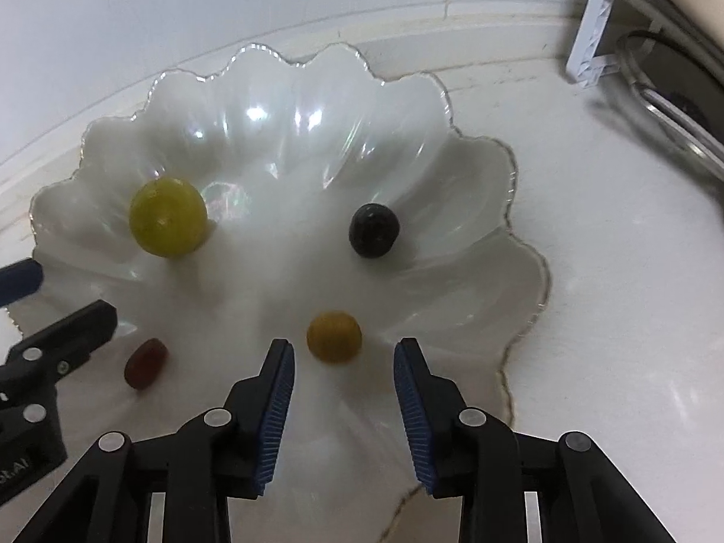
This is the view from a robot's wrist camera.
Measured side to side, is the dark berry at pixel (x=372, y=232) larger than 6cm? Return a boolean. false
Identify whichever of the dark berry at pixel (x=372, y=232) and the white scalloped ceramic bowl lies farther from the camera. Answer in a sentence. The white scalloped ceramic bowl is more distant.
